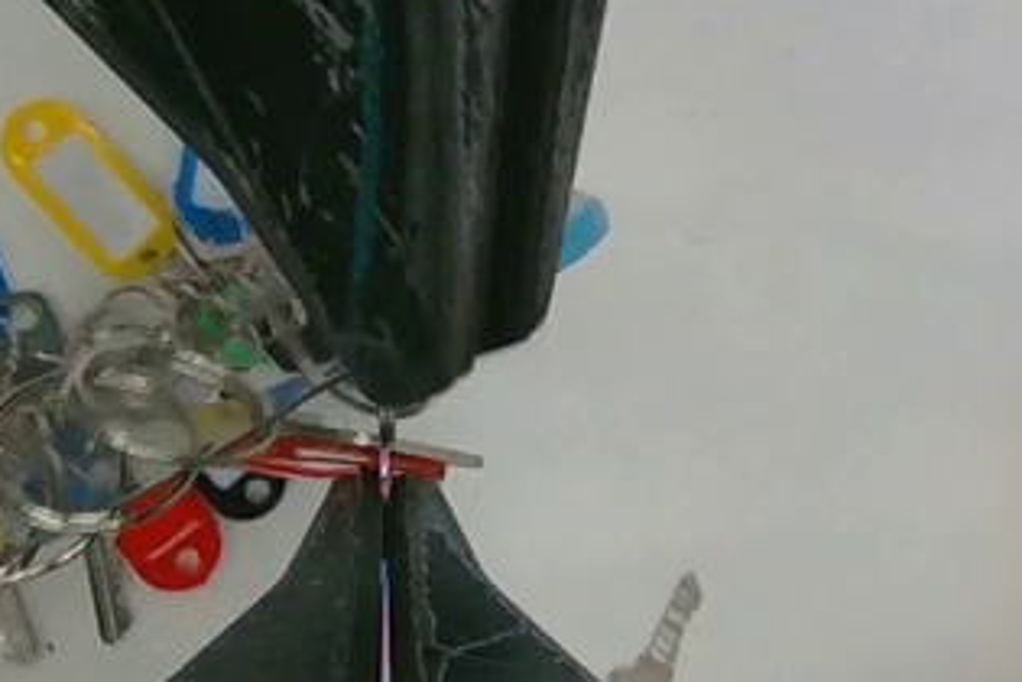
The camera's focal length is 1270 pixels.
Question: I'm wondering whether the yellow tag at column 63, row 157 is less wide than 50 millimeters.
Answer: Yes.

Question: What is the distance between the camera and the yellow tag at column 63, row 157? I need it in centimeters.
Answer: 29.5

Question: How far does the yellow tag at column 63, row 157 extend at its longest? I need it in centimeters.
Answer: 4.9

